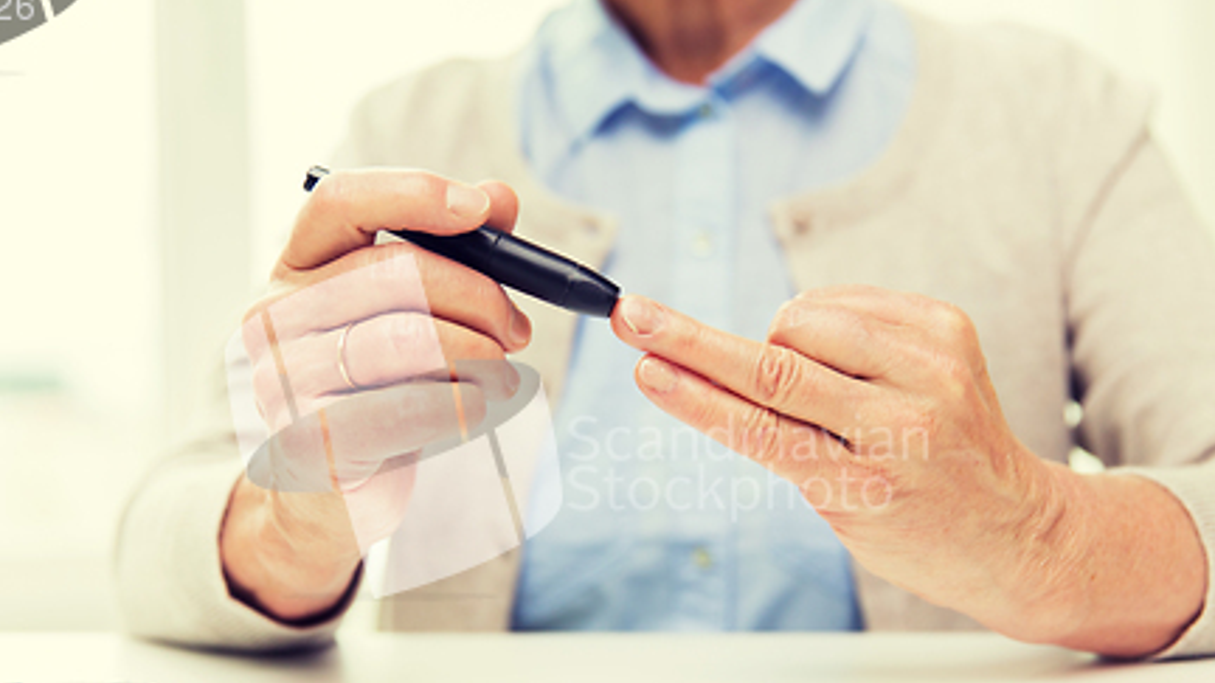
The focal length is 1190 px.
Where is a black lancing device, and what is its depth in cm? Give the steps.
Position in the image: (516, 265)
Edge pixels: (305, 181), (614, 302)
Size in the image = √((614 - 305)² + (302 - 181)²) = 332 px
True size ≈ 11.1 cm
Distance from the camera = focal length · true size / size in the image = 1190 · 11.1 / 332 = 39.8 cm
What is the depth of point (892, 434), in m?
0.403
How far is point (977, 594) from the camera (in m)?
0.457
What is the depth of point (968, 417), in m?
0.413
